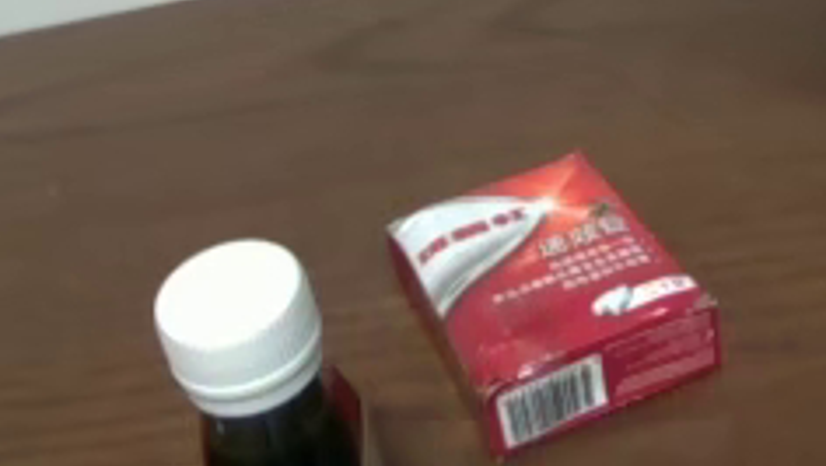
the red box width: 2.6 inches
